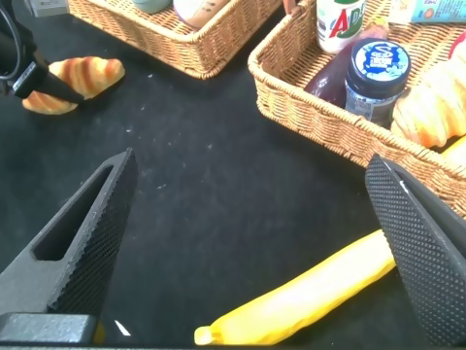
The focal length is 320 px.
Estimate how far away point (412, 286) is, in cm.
9.0
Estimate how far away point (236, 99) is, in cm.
39.6
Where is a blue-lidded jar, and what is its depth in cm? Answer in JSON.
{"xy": [380, 64], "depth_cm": 25.7}
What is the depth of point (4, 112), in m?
0.486
